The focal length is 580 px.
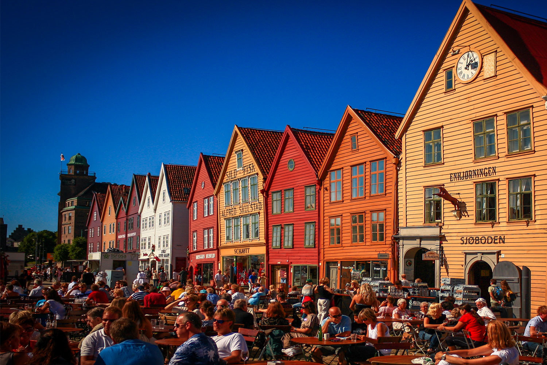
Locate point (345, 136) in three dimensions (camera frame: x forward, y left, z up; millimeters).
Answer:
(32875, -4063, 2595)

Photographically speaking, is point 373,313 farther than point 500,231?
No

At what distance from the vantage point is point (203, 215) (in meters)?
50.8

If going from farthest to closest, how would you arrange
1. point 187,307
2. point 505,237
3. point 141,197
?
point 141,197, point 505,237, point 187,307

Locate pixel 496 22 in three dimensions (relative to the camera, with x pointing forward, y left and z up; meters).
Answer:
(24.83, -9.55, 6.86)

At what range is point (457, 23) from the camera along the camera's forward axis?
25531 millimetres

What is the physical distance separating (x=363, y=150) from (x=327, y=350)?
21.5m

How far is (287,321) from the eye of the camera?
11.7 metres

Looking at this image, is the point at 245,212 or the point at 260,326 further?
the point at 245,212

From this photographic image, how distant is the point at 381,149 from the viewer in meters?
29.9

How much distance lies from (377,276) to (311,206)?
24.2 feet

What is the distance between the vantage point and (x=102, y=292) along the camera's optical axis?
17562 millimetres

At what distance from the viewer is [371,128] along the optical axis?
3089 cm

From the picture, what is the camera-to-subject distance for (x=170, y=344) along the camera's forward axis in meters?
9.45

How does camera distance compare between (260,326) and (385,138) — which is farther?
(385,138)

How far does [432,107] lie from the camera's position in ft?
88.3

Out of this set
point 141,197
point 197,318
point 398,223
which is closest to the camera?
point 197,318

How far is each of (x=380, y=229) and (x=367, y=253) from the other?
1578 millimetres

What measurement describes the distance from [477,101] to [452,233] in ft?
19.0

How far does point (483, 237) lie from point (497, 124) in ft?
15.4

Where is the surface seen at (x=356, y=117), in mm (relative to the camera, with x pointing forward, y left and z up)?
(31750, -4523, 3545)

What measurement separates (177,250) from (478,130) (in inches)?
1420

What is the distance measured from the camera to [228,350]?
8195mm
